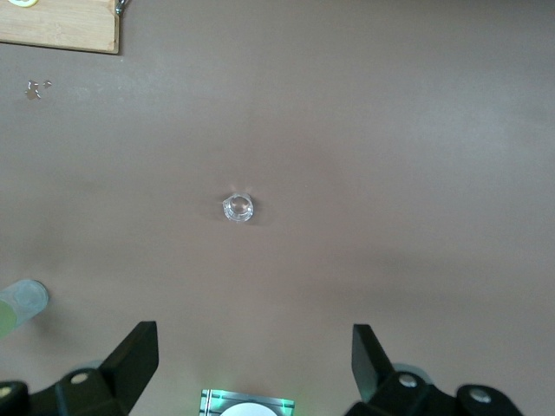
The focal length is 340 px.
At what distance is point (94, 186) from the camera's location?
61.8 centimetres

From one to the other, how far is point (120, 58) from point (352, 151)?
0.439 metres

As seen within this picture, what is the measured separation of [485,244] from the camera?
25.35 inches

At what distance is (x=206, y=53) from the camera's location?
57.7 cm

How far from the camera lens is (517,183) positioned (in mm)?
623

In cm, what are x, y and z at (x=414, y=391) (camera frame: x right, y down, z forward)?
(4.1, 5.5, 10.0)

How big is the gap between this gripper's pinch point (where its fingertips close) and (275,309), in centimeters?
52.0

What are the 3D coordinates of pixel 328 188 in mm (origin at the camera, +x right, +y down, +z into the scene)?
(90, -39, 622)

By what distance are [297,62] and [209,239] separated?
357 mm

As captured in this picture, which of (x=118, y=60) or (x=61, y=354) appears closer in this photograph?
(x=118, y=60)

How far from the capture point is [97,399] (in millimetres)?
91

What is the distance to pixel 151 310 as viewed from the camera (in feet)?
2.177

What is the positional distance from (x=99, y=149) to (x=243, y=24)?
0.338 m

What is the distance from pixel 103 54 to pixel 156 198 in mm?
264

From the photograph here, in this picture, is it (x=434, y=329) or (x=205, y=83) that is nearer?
(x=205, y=83)

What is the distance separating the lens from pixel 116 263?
645mm

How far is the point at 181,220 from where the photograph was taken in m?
0.631

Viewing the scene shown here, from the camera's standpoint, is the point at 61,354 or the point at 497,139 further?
the point at 61,354

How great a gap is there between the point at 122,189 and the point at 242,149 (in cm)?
23.5

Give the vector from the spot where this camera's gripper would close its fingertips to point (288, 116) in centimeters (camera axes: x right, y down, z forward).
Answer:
(2.6, -22.5, 43.4)

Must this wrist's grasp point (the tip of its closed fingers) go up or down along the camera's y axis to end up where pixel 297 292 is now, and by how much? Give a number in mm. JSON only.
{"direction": "down", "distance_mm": 103}

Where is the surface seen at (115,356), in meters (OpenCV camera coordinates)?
(-0.058, 0.052, 0.118)

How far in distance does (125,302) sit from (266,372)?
1.045 feet

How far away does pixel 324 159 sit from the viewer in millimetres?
612

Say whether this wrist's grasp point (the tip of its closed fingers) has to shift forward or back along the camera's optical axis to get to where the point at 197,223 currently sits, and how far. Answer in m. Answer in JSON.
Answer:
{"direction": "forward", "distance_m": 0.468}
